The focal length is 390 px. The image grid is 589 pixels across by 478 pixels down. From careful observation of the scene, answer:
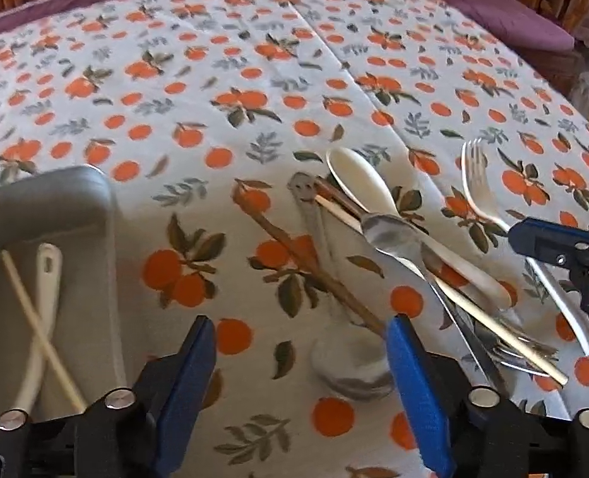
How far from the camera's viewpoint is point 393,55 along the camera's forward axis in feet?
1.290

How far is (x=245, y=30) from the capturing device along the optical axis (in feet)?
1.324

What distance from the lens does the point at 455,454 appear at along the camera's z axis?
6.5cm

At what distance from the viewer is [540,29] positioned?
80.3cm

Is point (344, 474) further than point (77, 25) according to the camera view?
No

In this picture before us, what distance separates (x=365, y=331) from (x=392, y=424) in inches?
2.11

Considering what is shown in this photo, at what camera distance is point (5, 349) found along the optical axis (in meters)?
0.177

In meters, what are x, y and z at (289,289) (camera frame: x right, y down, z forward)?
(-0.003, 0.028, 0.218)

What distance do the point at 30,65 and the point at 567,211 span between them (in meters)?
0.595

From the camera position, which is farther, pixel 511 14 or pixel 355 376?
pixel 511 14

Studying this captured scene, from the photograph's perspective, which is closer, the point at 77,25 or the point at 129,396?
the point at 129,396

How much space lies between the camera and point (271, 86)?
0.334 meters

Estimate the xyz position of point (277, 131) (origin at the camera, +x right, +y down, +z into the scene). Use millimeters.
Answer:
(-14, -84, 297)

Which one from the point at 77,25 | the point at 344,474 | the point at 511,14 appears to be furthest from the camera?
the point at 511,14

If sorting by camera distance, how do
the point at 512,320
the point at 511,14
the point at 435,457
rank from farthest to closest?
1. the point at 511,14
2. the point at 512,320
3. the point at 435,457

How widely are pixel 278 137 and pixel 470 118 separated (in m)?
0.189

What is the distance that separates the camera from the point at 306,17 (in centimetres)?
43.8

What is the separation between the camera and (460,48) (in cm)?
42.9

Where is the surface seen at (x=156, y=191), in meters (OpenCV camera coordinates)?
(-0.095, -0.032, 0.254)

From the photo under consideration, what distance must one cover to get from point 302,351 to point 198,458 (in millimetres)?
77

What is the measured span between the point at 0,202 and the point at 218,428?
7.13 inches

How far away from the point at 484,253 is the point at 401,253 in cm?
6.6

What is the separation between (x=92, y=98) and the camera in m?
0.315
